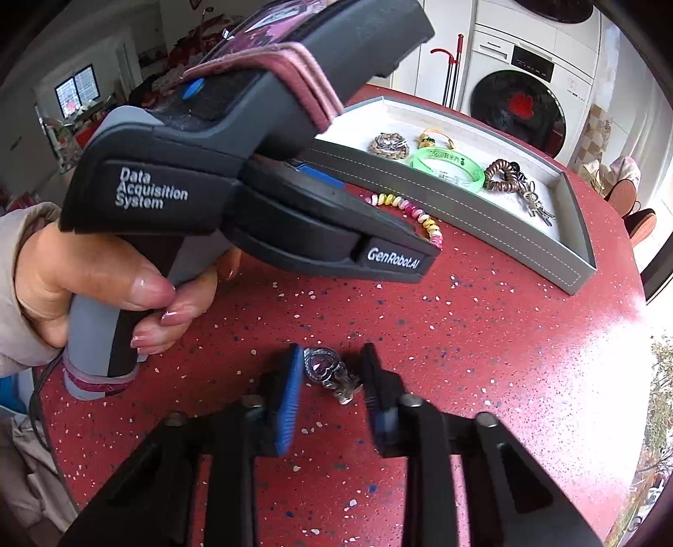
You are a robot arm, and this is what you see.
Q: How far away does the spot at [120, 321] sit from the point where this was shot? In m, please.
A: 0.074 metres
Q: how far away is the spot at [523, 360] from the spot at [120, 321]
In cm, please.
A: 20.8 centimetres
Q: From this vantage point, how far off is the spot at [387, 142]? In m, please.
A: 0.256 metres
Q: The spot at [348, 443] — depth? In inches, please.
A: 4.2 inches
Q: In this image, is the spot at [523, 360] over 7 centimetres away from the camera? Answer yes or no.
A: yes
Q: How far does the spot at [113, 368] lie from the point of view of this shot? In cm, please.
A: 7.9 centimetres
